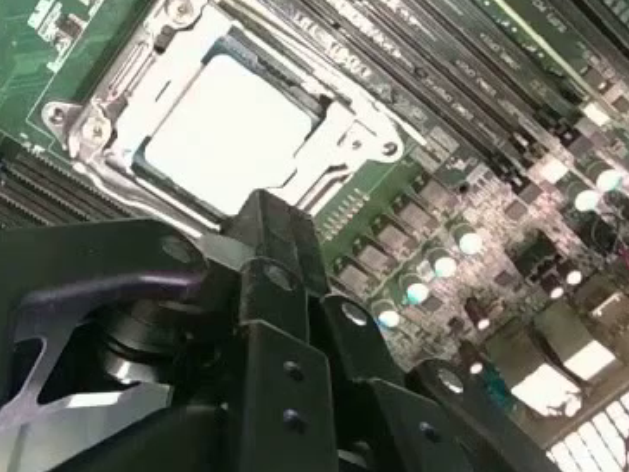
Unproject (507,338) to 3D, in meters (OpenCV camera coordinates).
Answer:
(0.075, 0.041, 0.281)

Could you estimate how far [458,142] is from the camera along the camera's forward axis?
241 millimetres

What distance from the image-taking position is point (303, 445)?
7.8 cm

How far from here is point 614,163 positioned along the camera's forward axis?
0.25 m

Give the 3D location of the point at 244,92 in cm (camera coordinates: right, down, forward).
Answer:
(-2.2, -4.4, 21.3)

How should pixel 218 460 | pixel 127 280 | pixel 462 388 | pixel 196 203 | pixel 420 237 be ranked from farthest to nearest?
pixel 420 237 → pixel 196 203 → pixel 462 388 → pixel 127 280 → pixel 218 460

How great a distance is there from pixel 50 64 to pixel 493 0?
13.7 cm

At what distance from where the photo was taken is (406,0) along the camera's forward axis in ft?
0.70

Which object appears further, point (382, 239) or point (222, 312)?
point (382, 239)

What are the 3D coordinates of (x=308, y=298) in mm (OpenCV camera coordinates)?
(-1, 12, 130)

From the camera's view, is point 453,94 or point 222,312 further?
point 453,94

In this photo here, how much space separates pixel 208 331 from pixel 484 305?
0.18 meters

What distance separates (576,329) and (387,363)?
0.17 metres

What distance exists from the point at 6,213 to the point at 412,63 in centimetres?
14.3

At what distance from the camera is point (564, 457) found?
0.858ft

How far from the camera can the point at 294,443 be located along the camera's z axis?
7.8 centimetres

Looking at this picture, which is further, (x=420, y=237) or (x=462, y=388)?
(x=420, y=237)

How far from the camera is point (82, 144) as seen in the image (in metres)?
0.22

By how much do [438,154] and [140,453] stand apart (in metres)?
0.19

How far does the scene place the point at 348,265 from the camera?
0.832 feet

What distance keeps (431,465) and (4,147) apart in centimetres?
18.2

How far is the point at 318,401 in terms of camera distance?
0.290ft

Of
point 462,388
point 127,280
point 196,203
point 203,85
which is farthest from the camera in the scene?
point 196,203
